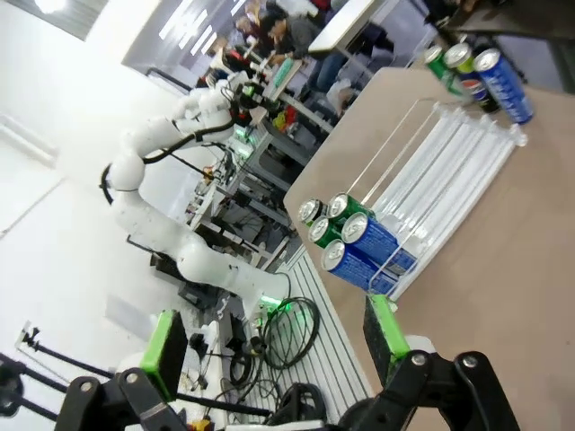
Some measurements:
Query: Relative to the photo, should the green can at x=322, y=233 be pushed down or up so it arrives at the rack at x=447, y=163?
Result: Up.
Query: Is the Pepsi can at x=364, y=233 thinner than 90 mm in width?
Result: Yep.
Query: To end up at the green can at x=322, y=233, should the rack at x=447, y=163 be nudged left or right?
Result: Left.
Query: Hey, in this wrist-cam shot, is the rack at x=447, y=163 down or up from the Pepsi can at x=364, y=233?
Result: Up.
